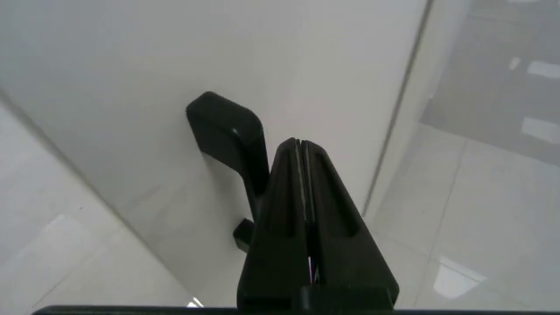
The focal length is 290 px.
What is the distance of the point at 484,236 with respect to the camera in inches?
33.09

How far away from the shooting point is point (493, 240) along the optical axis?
0.83 meters

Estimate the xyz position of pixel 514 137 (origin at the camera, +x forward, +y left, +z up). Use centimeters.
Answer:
(95.0, -78.6, 6.7)

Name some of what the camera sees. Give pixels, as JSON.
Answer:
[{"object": "black door handle", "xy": [229, 143]}]

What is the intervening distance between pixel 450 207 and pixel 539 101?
409mm

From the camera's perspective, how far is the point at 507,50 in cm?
81.9

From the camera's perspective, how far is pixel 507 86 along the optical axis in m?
0.87

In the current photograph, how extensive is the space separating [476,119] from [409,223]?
45.0 centimetres

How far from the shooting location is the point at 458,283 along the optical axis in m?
0.75

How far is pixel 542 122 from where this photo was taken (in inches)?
34.73

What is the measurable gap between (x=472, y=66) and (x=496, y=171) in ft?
1.28

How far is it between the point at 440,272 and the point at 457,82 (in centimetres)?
60.7

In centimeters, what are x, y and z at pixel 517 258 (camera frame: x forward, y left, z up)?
(79.2, -66.1, -28.0)

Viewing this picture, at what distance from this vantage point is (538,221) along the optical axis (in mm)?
872

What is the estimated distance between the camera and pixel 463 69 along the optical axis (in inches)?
35.82
